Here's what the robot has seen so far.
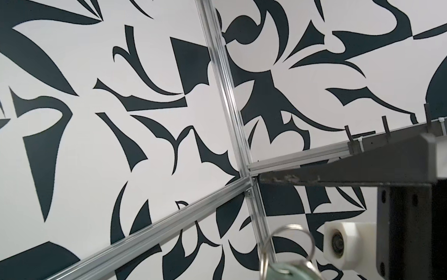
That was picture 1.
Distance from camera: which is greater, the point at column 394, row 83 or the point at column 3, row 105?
The point at column 394, row 83

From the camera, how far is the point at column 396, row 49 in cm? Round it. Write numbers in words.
Fifty-one centimetres

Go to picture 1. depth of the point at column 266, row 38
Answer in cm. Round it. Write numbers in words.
Seventy centimetres

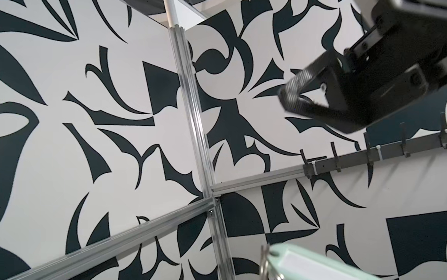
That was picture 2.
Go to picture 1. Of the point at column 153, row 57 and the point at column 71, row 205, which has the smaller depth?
The point at column 71, row 205

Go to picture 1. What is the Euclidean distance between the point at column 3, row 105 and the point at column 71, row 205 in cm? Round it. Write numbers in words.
Fifteen centimetres

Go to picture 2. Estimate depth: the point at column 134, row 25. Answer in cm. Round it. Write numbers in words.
Seventy-two centimetres

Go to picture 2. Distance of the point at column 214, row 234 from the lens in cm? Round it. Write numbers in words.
Seventy-eight centimetres

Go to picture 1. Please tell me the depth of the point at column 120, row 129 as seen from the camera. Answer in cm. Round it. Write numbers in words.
Fifty-one centimetres

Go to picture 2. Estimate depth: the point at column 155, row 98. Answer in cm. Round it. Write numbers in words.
Seventy-two centimetres

